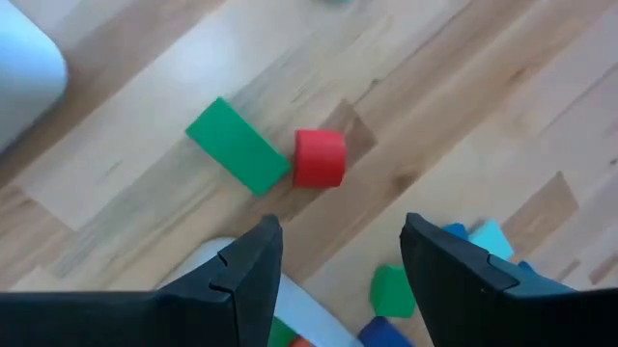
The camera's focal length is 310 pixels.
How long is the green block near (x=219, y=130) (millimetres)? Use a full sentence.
The overall length of the green block near (x=219, y=130) works out to 59 mm.
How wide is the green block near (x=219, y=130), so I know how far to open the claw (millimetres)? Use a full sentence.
Measured across, the green block near (x=219, y=130) comes to 28 mm.
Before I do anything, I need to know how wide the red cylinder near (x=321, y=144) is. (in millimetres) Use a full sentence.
The width across the red cylinder near (x=321, y=144) works out to 31 mm.
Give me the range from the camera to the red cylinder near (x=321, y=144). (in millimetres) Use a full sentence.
As far as I can tell, the red cylinder near (x=321, y=144) is 196 mm from the camera.
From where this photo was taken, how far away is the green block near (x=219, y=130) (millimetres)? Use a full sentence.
The z-distance from the camera to the green block near (x=219, y=130) is 184 mm.
